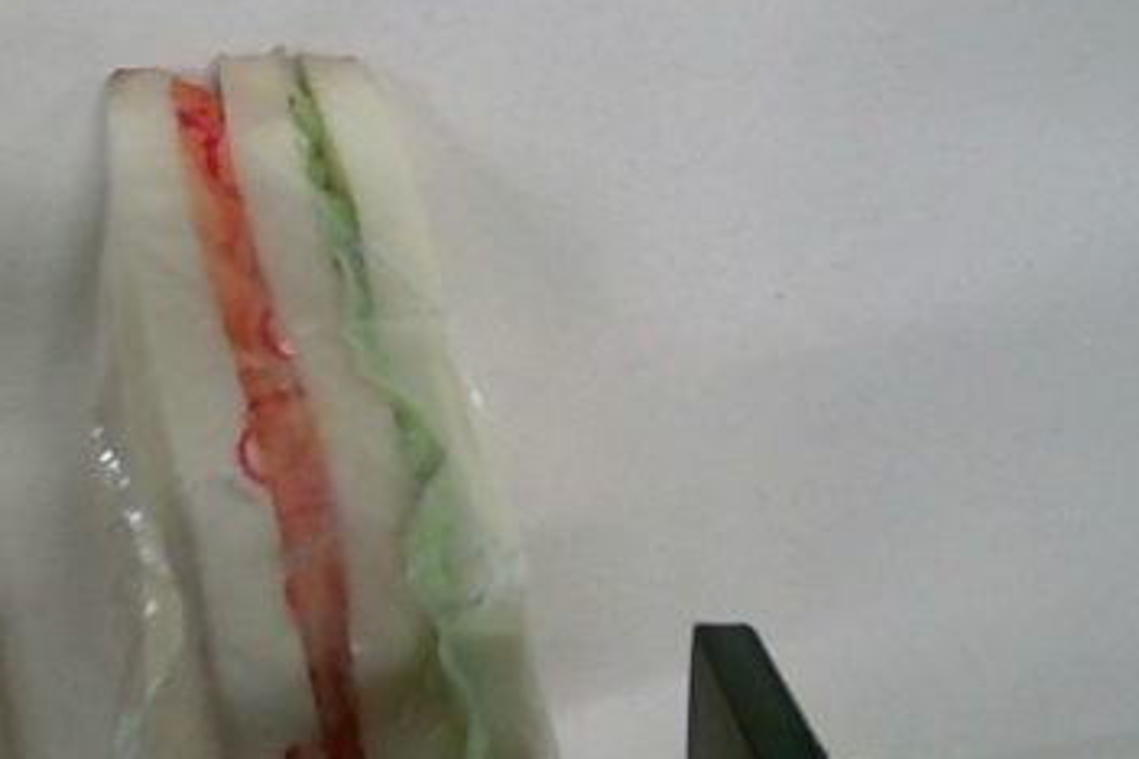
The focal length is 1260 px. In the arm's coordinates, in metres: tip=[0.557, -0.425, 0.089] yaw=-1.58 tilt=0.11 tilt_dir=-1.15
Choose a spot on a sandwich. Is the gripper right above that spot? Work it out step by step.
Sandwich: at (322, 530)
Spot straight below the gripper: (330, 640)
Offset right in the image ≈ 0.000 m
Offset up in the image ≈ 0.011 m
Image right, in the arm's axes = (cos(yaw), sin(yaw)) = (cos(-1.58), sin(-1.58)) = (-0.009, -1.000)
Image up, in the arm's axes = (-sin(yaw), cos(yaw)) = (1.000, -0.009)
Move = offset right * image right + offset up * image up = 0.000 * (-0.009, -1.000) + 0.011 * (1.000, -0.009) = (0.011, 0.000) m
Target = tip + move = (0.557, -0.425) + (0.011, 0.000) = (0.568, -0.425) m
Length of the move = sqrt(0.011^2 + 0.000^2) = 0.011 m
Lined up (within 0.02 m)? 0.011 < 0.02, so yes
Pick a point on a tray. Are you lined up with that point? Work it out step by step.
Tray: at (936, 27)
Spot straight below the gripper: (330, 640)
Offset right in the image ≈ 0.122 m
Offset up in the image ≈ 0.082 m
Image right, in the arm's axes = (cos(yaw), sin(yaw)) = (cos(-1.58), sin(-1.58)) = (-0.009, -1.000)
Image up, in the arm's axes = (-sin(yaw), cos(yaw)) = (1.000, -0.009)
Move = offset right * image right + offset up * image up = 0.122 * (-0.009, -1.000) + 0.082 * (1.000, -0.009) = (0.081, -0.123) m
Target = tip + move = (0.557, -0.425) + (0.081, -0.123) = (0.638, -0.548) m
Length of the move = sqrt(0.081^2 + (-0.123)^2) = 0.147 m
Lined up (within 0.02 m)? 0.147 >= 0.02, so no
